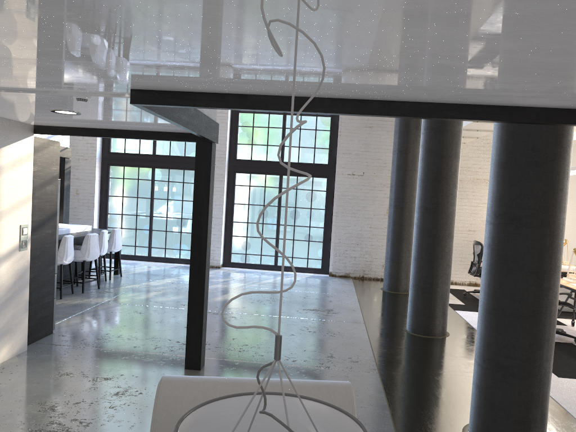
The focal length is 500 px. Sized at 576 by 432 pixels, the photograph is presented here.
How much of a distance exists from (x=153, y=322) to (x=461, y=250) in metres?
7.13

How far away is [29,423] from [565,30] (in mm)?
3934

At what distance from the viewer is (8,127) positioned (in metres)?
4.58

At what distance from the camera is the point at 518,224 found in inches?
135

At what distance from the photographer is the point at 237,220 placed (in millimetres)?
11604

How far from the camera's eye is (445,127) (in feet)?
21.0

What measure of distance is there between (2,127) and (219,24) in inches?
146

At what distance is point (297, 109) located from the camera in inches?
109

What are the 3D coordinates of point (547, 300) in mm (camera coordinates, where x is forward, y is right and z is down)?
(3440, 1791, 527)

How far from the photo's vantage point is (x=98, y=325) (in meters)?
6.16

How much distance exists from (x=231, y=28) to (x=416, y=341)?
17.8 ft

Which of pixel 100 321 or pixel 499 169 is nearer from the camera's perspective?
pixel 499 169

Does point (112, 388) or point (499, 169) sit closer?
point (499, 169)

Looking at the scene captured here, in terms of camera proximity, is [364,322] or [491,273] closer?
[491,273]

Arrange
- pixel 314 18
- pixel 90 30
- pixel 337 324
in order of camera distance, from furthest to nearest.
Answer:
1. pixel 337 324
2. pixel 90 30
3. pixel 314 18

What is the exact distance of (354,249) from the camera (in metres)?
11.1

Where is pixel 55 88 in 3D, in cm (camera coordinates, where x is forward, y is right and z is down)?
(294, -137, -80)

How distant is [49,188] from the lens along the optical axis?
17.9ft

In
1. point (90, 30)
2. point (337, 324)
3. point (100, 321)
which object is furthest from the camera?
point (337, 324)

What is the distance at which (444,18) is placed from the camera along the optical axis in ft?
4.86

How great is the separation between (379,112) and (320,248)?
8.83 meters

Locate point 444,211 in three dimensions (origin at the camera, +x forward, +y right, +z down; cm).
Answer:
(647, 203, -15)

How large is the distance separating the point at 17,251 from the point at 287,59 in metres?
3.96
